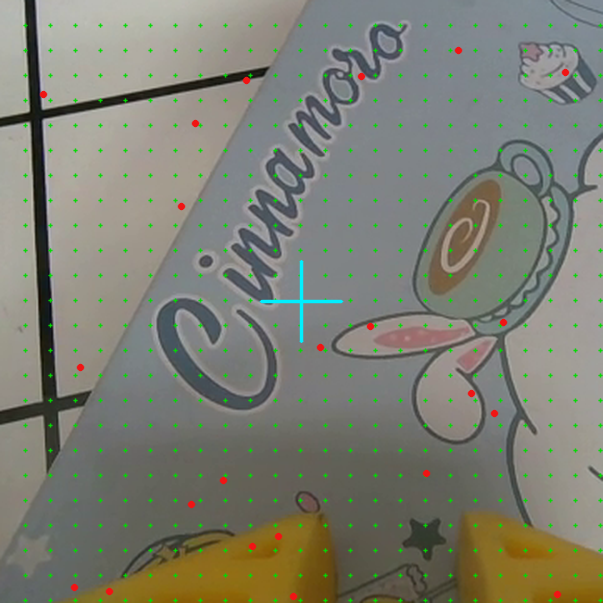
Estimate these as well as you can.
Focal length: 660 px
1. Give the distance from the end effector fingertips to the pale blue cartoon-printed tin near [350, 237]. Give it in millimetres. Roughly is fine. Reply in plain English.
Measured from the fingertips, the pale blue cartoon-printed tin near [350, 237] is 50 millimetres away.
